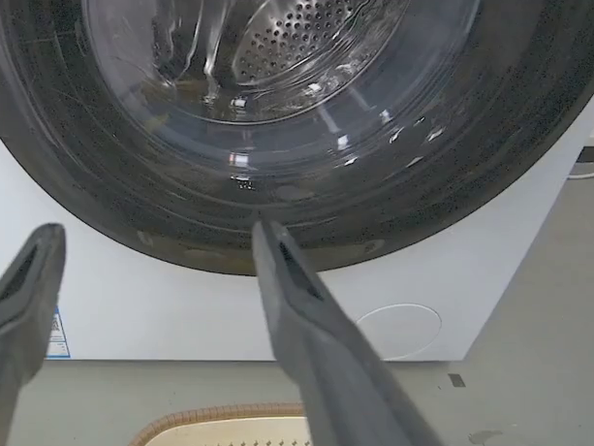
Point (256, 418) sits 0.460 meters from the camera.
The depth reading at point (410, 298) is 0.603 meters.
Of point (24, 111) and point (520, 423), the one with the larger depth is point (520, 423).
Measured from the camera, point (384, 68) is 0.466 meters away.
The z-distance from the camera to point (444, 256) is 0.566 meters.
